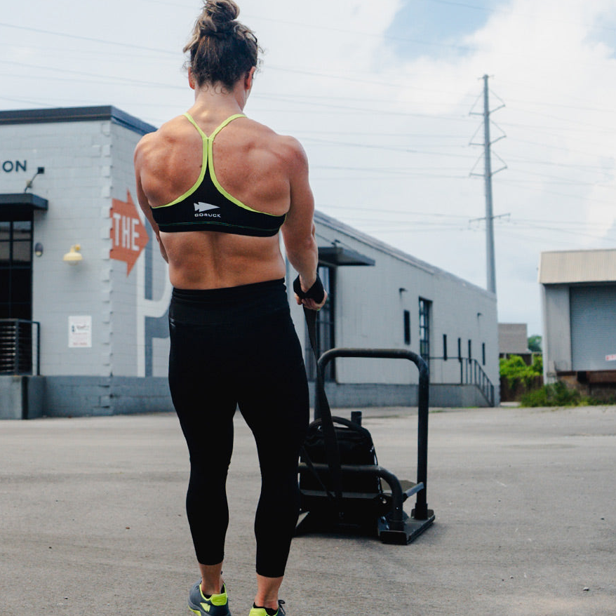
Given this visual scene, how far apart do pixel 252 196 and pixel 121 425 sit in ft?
39.1

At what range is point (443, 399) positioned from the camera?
30.2 m

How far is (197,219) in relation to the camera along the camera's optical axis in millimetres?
2634

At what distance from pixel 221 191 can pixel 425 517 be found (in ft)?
8.15

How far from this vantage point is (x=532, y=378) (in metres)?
41.1

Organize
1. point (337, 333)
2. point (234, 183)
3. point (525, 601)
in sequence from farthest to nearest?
1. point (337, 333)
2. point (525, 601)
3. point (234, 183)

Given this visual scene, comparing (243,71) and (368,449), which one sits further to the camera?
(368,449)

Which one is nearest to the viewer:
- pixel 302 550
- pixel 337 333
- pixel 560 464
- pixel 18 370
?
pixel 302 550

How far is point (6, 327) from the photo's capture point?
1780 cm

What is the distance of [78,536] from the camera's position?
4255mm

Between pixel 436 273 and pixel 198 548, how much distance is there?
111ft

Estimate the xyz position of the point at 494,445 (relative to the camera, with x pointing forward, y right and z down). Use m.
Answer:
(9.28, 1.94, 1.43)

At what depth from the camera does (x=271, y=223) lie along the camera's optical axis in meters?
2.66

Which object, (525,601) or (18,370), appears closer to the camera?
(525,601)

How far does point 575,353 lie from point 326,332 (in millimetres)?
7243

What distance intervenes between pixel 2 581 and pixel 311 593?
45.6 inches

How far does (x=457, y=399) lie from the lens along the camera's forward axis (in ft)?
99.2

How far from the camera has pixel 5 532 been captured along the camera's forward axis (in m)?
4.31

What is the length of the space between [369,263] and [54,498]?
20.3 meters

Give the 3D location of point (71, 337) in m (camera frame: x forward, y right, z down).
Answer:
(17.87, -4.71, 0.59)

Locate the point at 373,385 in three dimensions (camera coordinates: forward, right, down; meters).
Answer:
(27.82, 2.04, 2.41)

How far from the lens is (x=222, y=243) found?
264cm
